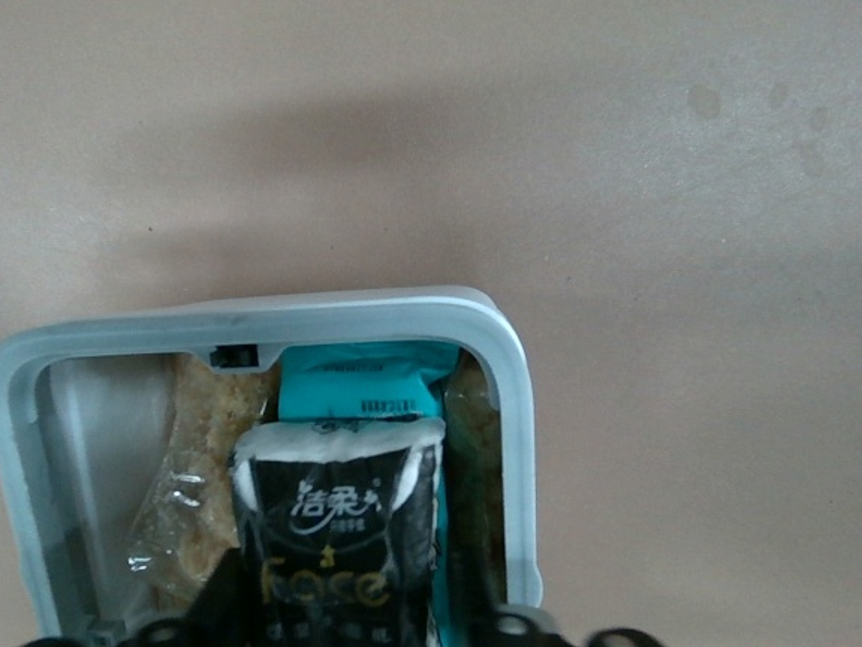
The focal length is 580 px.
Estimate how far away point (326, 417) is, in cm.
16.1
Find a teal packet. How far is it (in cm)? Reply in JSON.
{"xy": [356, 390], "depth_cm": 16.2}
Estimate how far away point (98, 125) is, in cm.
26.0
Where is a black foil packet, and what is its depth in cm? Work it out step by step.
Pixel: (338, 577)
Opposite edges: (249, 568), (434, 568)
Apparent span = 434 − 249 = 185 px
True span ≈ 4.6 cm
Depth = focal length × true span / apparent span = 580 × 4.6 / 185 = 14.4 cm
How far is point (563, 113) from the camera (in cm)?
23.4
